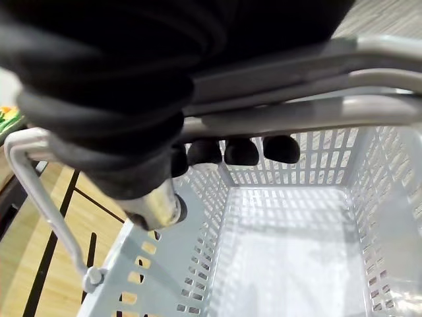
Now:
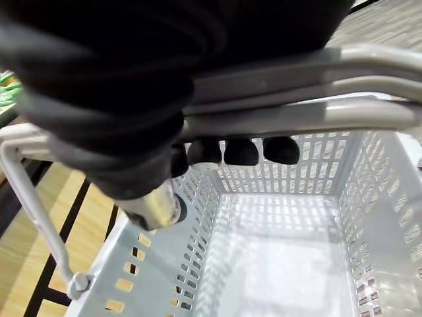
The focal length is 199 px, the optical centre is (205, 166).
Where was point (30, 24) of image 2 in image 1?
on the gripper
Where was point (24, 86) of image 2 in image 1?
on the gripper
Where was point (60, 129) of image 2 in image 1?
on the gripper
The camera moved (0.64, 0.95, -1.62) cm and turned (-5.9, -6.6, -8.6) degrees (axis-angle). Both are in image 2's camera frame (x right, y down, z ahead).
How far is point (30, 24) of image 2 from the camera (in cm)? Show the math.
In image 1: it moves with the camera, so can't triangulate
Depth by eye ≈ 3.8 cm
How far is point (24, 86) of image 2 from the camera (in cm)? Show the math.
In image 1: it moves with the camera, so can't triangulate
Depth by eye ≈ 4.7 cm
